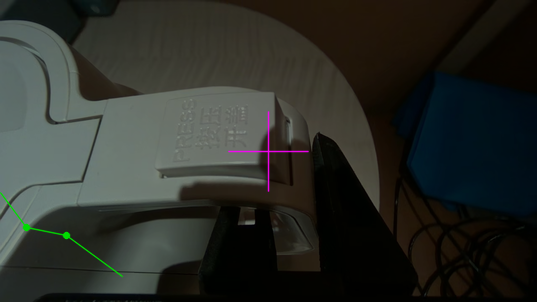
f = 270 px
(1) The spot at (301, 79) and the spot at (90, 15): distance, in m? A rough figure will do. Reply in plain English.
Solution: It's about 0.37 m.
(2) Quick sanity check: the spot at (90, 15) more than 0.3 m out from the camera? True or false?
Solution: true
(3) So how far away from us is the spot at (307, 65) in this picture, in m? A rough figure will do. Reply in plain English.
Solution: 0.38 m or so.
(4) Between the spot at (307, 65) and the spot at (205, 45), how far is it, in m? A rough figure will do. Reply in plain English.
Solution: Around 0.16 m, point to point.
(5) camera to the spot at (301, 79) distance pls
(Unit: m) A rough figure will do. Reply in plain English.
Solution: Around 0.37 m.
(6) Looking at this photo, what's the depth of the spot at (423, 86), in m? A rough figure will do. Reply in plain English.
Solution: Depth: 0.55 m.
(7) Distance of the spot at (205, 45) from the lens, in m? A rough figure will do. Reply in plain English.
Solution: It's 0.40 m away.
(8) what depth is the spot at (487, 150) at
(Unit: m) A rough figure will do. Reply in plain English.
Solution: It's about 0.52 m away.
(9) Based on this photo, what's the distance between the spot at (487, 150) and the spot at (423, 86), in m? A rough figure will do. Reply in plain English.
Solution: My estimate is 0.17 m.
